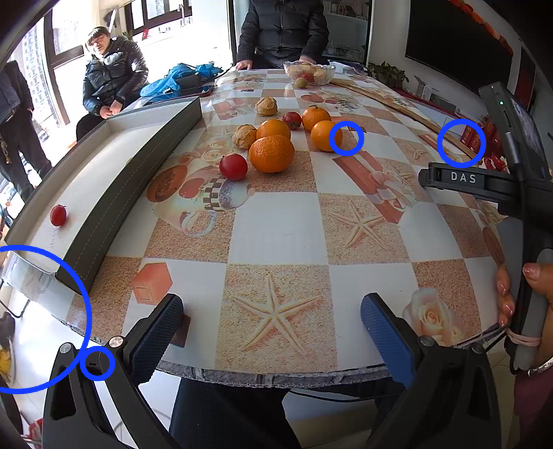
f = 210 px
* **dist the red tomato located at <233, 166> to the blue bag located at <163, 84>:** 0.472 m
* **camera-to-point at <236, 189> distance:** 0.171 m
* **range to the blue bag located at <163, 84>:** 0.391 m
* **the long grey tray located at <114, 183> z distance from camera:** 0.131 m
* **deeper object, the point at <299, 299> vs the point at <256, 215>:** The point at <256, 215>
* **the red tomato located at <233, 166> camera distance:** 0.164 m
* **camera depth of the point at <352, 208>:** 0.158 m
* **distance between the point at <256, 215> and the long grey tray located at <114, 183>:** 0.118 m
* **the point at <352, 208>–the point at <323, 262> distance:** 0.056 m
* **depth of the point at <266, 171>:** 0.171 m
